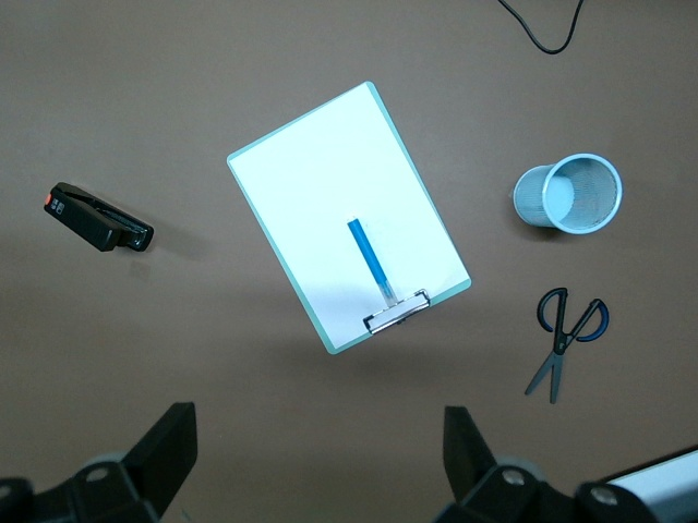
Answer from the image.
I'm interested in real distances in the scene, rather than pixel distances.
[INFO] Euclidean distance point (530, 172) to point (255, 195): 37 centimetres.
[INFO] point (565, 146) camera range: 56 centimetres.
[INFO] point (600, 214) depth value: 49 centimetres.
[INFO] Euclidean point (457, 326)–point (600, 214): 23 centimetres.
